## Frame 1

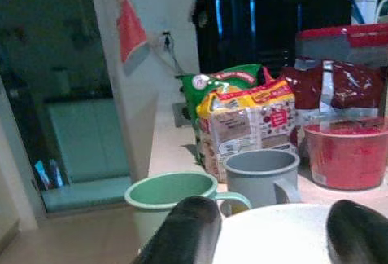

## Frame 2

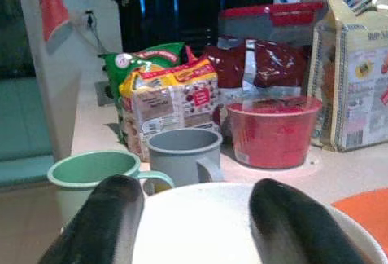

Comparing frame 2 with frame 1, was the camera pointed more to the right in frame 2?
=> yes
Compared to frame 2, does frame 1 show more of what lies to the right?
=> no
